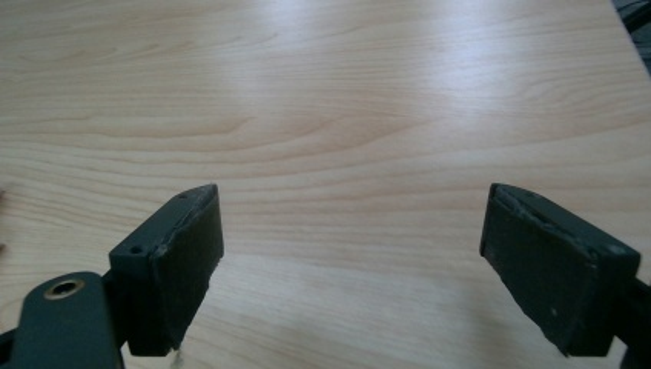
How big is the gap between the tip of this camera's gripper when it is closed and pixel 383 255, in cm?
3.0

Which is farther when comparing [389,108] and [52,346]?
[389,108]

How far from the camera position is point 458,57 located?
19.4cm

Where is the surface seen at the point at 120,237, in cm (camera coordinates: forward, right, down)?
(16.2, -10.0, 2.6)

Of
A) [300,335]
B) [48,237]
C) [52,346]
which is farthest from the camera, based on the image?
[48,237]

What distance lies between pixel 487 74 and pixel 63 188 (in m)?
0.252

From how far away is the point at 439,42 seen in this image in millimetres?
207

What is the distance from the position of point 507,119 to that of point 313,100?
0.103 meters

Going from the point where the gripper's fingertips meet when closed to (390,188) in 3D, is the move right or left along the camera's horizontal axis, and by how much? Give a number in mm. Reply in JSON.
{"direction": "right", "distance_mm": 20}

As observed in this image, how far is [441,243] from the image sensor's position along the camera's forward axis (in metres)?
0.126

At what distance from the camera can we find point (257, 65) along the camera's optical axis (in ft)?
0.777

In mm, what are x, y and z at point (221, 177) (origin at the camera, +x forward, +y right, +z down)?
(174, -54, -3)

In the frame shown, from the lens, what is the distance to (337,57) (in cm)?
22.1

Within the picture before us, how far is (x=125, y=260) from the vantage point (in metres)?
0.063

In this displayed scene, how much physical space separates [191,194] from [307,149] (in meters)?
0.089

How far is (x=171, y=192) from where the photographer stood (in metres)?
0.175

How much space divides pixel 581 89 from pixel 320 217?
0.457 feet

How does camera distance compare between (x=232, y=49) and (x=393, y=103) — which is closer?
(x=393, y=103)

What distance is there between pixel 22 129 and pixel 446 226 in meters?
0.310

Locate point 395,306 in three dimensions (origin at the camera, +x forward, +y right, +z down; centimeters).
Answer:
(11.6, 2.5, 4.3)

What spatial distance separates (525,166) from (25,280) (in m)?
0.235

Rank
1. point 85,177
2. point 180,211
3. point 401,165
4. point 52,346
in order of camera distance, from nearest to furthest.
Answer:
1. point 52,346
2. point 180,211
3. point 401,165
4. point 85,177

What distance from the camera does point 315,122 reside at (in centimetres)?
18.5

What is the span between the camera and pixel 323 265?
0.131 metres

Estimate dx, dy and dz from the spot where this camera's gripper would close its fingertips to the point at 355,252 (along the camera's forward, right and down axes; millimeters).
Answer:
(19, 3, 21)

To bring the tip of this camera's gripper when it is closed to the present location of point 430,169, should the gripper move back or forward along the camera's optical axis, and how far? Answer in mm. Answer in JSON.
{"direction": "forward", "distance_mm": 36}
